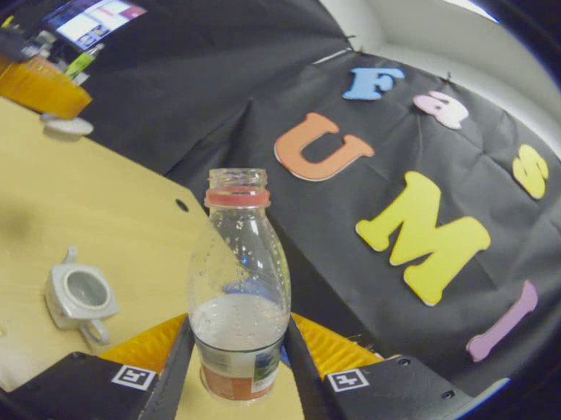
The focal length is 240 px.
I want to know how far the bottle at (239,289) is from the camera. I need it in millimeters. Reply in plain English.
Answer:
The estimated depth of the bottle at (239,289) from the camera is 105 mm.
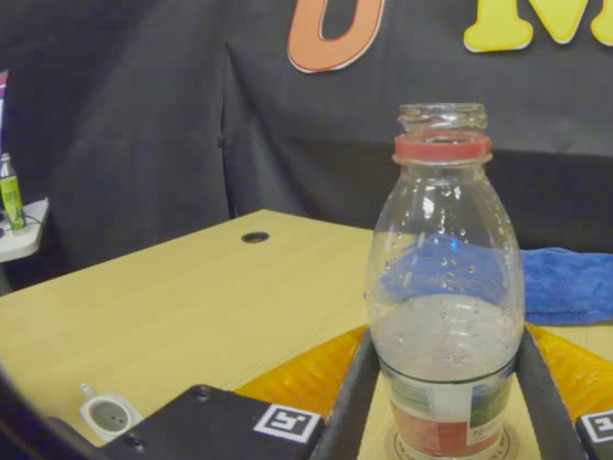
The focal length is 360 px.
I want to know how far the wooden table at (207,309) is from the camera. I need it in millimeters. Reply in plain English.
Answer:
The estimated depth of the wooden table at (207,309) from the camera is 466 mm.
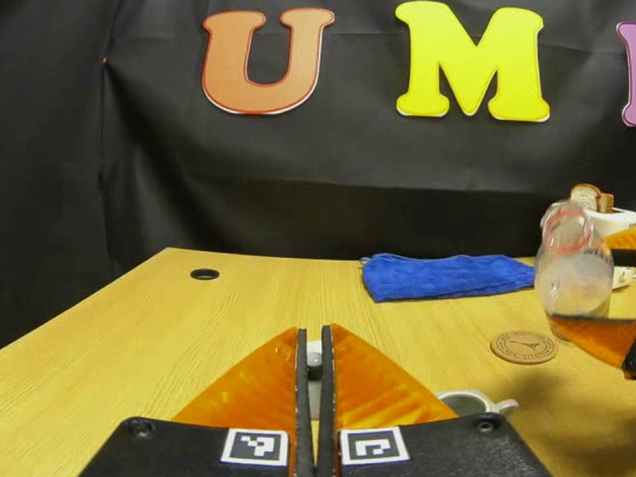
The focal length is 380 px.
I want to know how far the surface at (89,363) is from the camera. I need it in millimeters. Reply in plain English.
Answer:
The estimated depth of the surface at (89,363) from the camera is 329 mm.
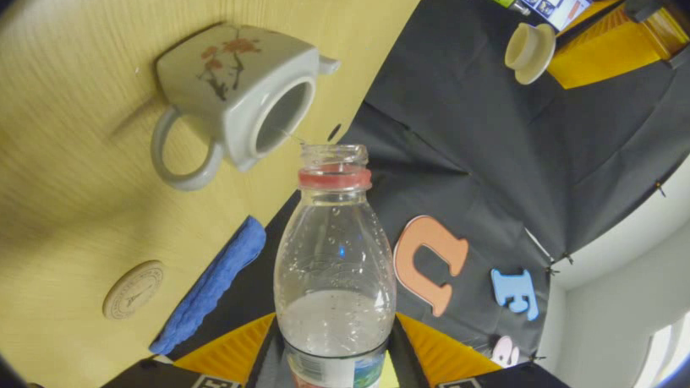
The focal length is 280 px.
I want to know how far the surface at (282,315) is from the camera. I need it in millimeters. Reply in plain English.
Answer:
The estimated depth of the surface at (282,315) from the camera is 109 mm.
